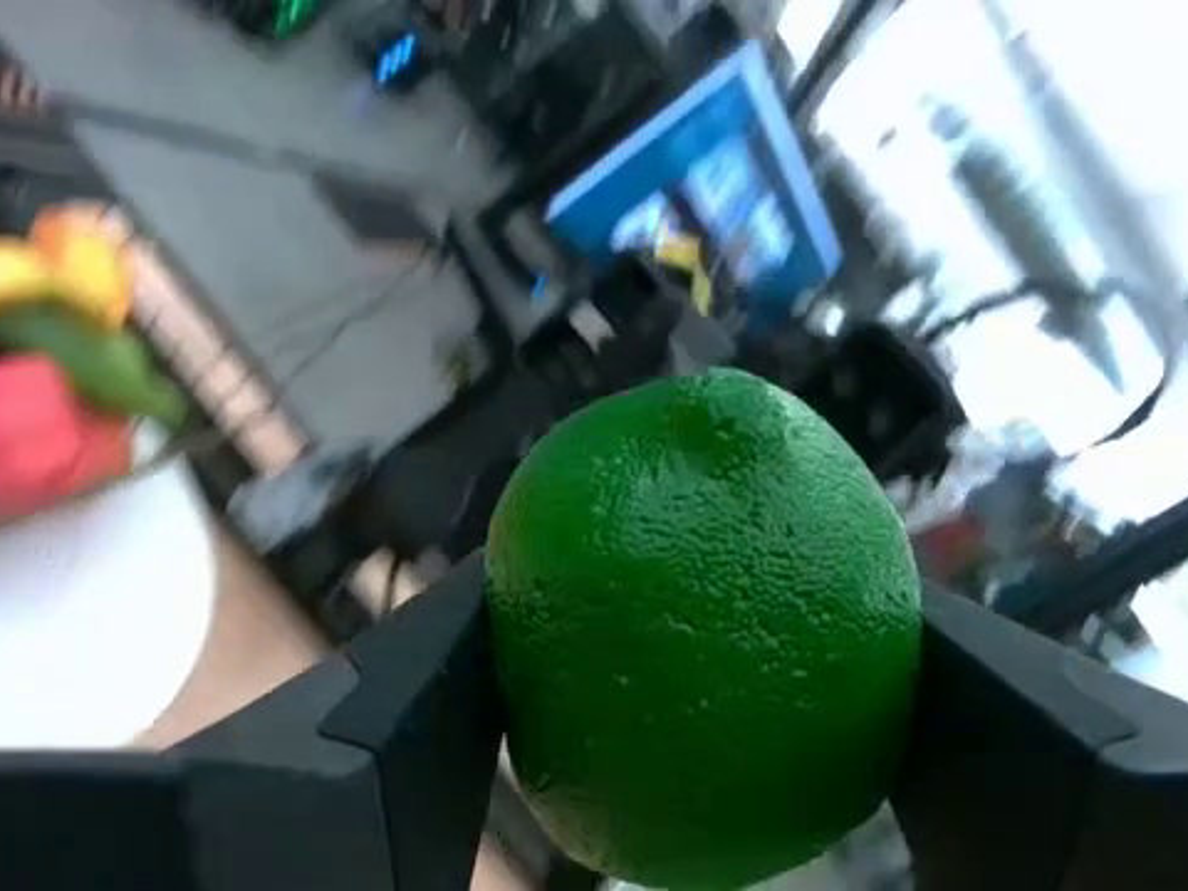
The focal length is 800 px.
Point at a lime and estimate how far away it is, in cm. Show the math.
Position in the image: (701, 627)
Edge pixels: (495, 666), (922, 597)
Size in pixels = √((922 - 495)² + (666 - 597)²) = 433 px
Real size ≈ 4.6 cm
Depth = focal length · real size / size in pixels = 800 · 4.6 / 433 = 8.5 cm
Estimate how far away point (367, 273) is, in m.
3.654
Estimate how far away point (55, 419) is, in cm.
41.2
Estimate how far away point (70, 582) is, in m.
0.491
